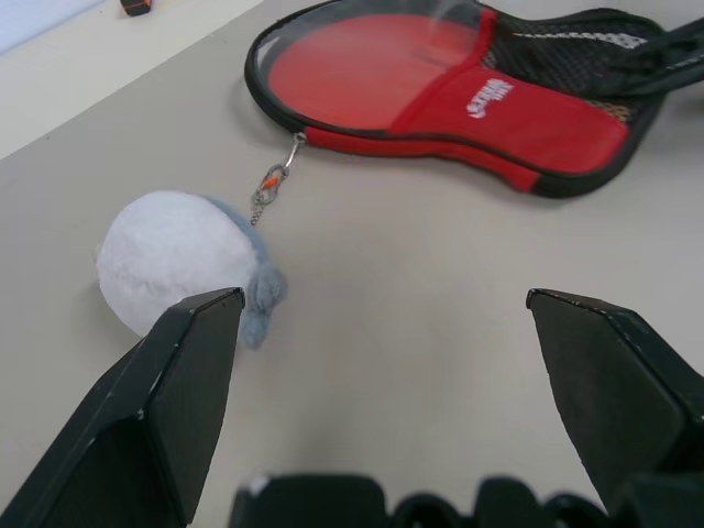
In terms of distance from the camera, by what margin does the surface at (x=535, y=76) exceed the surface at (x=589, y=138)? A rough figure will do. Don't use digits. Answer: five centimetres
Please tell me the depth of the surface at (x=631, y=74) as seen from the camera. A rough figure will do. Don't use digits. Answer: twenty-six centimetres
How far back from the lens is the surface at (x=178, y=503)? A rough figure will do. Don't use digits. Answer: seven centimetres
